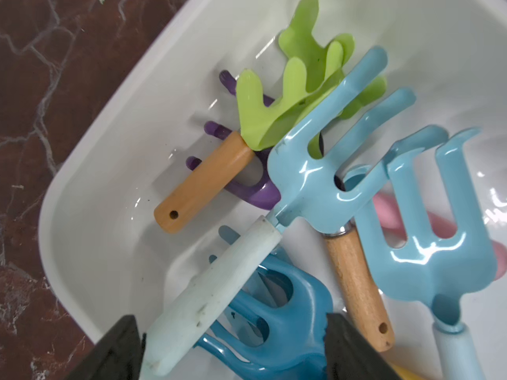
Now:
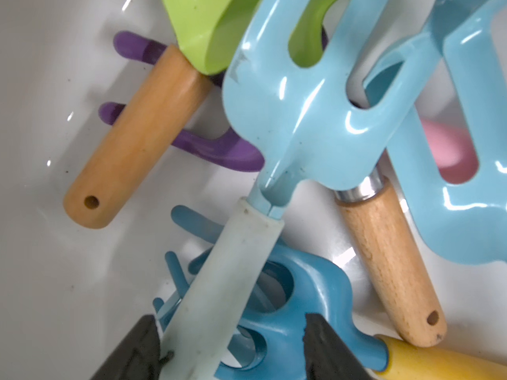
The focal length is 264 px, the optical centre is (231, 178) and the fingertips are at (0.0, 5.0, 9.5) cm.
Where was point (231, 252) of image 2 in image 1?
[249, 240]
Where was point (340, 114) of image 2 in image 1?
[329, 189]
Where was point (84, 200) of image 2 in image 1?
[170, 212]
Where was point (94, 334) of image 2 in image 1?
[150, 308]
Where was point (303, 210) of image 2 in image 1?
[301, 243]
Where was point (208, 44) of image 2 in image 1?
[265, 132]
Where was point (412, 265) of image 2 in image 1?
[367, 284]
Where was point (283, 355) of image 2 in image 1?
[280, 340]
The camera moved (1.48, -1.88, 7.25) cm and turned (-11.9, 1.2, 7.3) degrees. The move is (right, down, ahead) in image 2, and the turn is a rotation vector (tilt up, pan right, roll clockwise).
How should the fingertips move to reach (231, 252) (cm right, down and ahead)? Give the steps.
Match in image 1: (249, 240)
Lens distortion: small
Corrected for the turn = (249, 240) rotated by (11.9, -1.2, -7.3) degrees = (247, 182)
Parallax in y = 182 − 252 = -70 px
Pixels from centre = 182 − 178 = 4 px
Depth = (focal length × move down − pixels from centre × move ahead) / parallax = (264 × (-1.88) − 4 × 7.25) / (-70) = (-496.32 − 29) / (-70) = -525.32 / (-70) = 7.5 cm
Right of the camera = (x − centre x) × depth / focal length = (231 − 231) × 7.5 / 264 = 0.0 cm
Down from the camera = (y − centre y) × depth / focal length = (252 − 178) × 7.5 / 264 = 2.1 cm
From the fingertips = (right, down, depth) − fingertips = (0.0, 2.1, 7.5) − (0.0, 5.0, 9.5) = (0.0, -2.9, -2.0) cm
Would the fingertips close on that exact spot? no
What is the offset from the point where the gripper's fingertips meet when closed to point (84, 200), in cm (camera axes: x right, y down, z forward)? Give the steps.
Match in image 1: (170, 212)
Lens distortion: small
Corrected for the turn = (170, 212) rotated by (11.9, -1.2, -7.3) degrees = (166, 165)
Parallax in x = 166 − 84 = 82 px
Pixels from centre = 166 − 231 = -65 px
Depth = (focal length × move right − pixels from centre × move ahead) / parallax = (264 × 1.48 − (-65) × 7.25) / 82 = (390.72 − (-471.25)) / 82 = 861.97 / 82 = 10.5 cm
Right of the camera = (x − centre x) × depth / focal length = (84 − 231) × 10.5 / 264 = -5.8 cm
Down from the camera = (y − centre y) × depth / focal length = (200 − 178) × 10.5 / 264 = 0.9 cm
From the fingertips = (right, down, depth) − fingertips = (-5.8, 0.9, 10.5) − (0.0, 5.0, 9.5) = (-5.8, -4.1, 1.0) cm
Would the fingertips close on that exact spot? no
